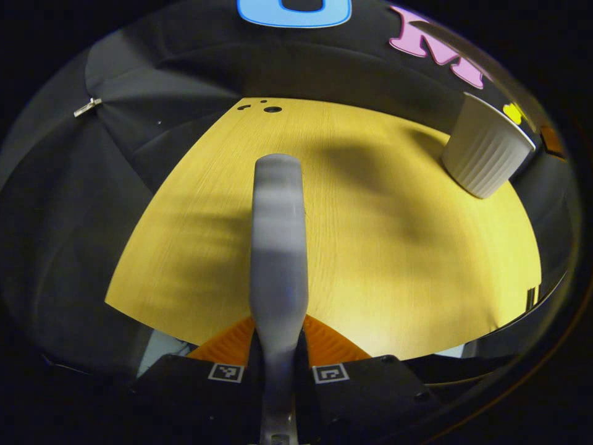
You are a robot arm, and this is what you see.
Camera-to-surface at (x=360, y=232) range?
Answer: About 26.1 cm.
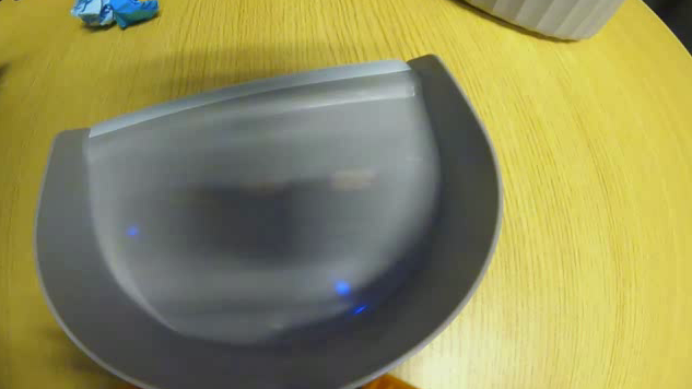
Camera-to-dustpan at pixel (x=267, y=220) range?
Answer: About 14.8 cm.
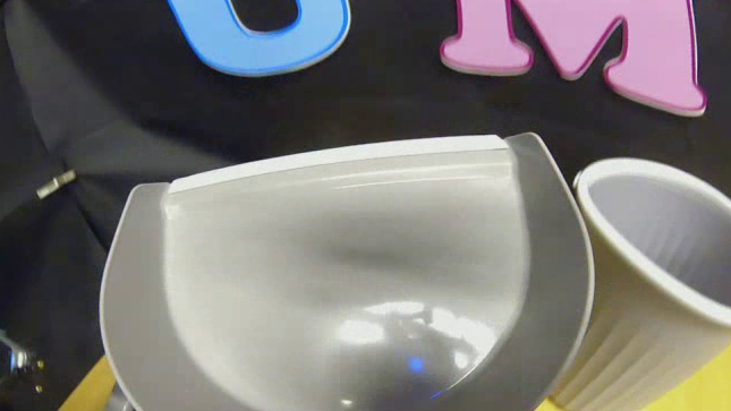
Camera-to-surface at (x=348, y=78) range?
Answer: About 40.9 cm.
